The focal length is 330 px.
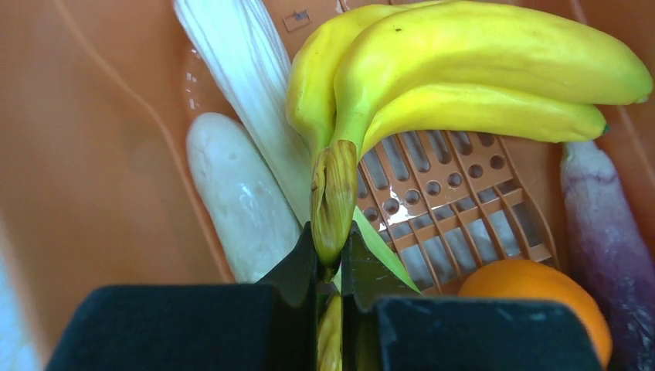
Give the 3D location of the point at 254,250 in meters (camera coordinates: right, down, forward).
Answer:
(-0.045, 0.037, 0.192)

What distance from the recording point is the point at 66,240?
121 millimetres

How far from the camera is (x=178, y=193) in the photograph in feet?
0.653

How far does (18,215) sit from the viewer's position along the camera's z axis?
4.25 inches

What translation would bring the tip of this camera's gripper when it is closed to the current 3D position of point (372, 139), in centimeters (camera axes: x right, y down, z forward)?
(1.9, -4.1, 1.0)

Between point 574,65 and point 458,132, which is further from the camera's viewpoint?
point 458,132

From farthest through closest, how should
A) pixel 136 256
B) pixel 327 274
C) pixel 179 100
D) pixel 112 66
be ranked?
pixel 179 100
pixel 112 66
pixel 136 256
pixel 327 274

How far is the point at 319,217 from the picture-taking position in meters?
0.108

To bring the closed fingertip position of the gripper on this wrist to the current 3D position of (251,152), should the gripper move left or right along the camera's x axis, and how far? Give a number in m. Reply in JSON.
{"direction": "left", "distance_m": 0.048}

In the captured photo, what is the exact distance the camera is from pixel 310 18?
0.786ft

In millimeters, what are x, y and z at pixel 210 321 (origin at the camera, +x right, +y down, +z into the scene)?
(-12, 13, 32)

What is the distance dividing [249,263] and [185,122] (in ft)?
0.350

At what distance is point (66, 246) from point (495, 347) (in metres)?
0.143

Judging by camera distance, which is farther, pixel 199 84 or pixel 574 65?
pixel 199 84

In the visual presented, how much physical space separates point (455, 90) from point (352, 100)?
6.6cm

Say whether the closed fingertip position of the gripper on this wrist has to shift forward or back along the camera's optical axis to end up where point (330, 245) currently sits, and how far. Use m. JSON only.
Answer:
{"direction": "back", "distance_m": 0.041}

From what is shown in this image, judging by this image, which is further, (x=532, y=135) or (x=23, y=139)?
(x=532, y=135)

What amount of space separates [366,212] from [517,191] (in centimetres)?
10.5

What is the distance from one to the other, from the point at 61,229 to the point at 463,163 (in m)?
0.225

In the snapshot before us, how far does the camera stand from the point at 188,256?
18.5 centimetres

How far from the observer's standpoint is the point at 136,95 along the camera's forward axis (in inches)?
7.57

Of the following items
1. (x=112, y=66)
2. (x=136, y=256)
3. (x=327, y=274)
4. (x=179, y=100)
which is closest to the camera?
(x=327, y=274)

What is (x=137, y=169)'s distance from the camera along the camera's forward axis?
17.5cm

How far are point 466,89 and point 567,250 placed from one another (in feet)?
0.448

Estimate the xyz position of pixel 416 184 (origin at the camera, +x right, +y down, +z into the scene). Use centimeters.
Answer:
(6.0, -0.1, 23.8)

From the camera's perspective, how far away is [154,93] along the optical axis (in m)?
0.207

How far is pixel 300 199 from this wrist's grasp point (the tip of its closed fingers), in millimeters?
51
